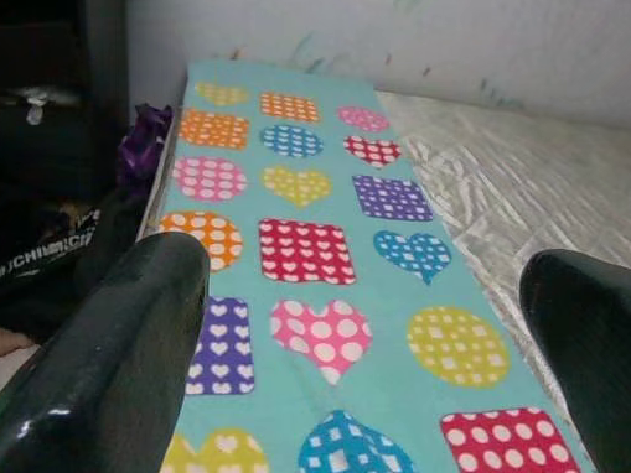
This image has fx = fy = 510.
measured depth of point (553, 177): 112.7 centimetres
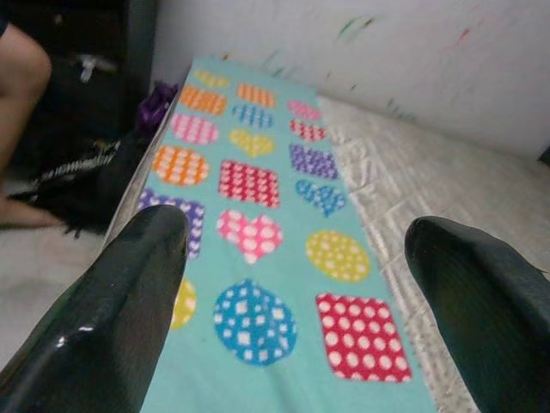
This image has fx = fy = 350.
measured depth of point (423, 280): 9.5 centimetres
